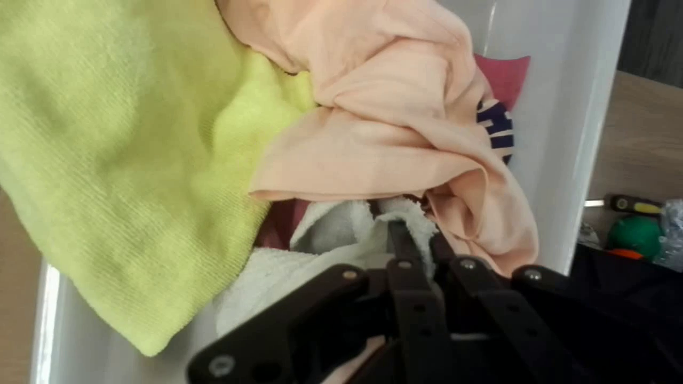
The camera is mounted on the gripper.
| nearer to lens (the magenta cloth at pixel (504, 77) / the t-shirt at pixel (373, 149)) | the t-shirt |
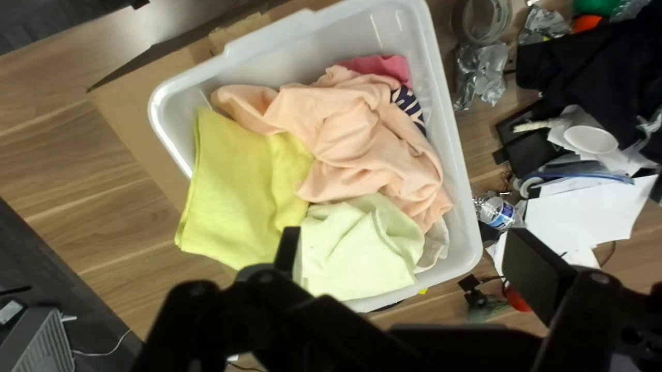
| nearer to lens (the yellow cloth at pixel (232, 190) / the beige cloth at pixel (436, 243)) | the yellow cloth |
